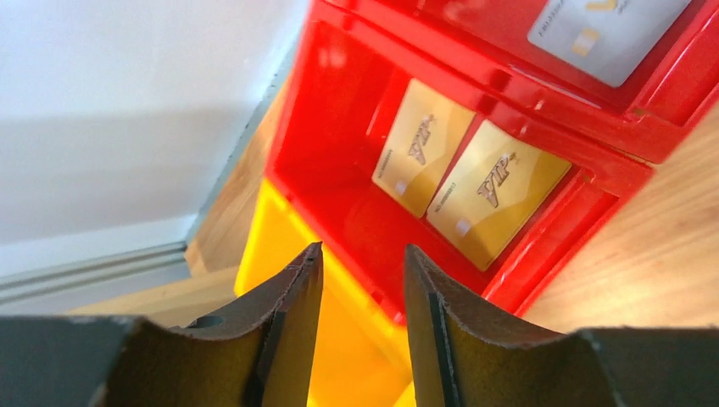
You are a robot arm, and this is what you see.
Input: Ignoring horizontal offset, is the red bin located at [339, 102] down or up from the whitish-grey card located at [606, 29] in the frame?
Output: down
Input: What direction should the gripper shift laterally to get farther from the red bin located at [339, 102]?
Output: right
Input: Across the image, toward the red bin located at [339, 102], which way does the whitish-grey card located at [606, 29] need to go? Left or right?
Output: left
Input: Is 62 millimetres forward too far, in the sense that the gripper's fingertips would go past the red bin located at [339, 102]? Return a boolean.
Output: false
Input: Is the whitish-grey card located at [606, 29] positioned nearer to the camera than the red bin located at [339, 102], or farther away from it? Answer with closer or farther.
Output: closer
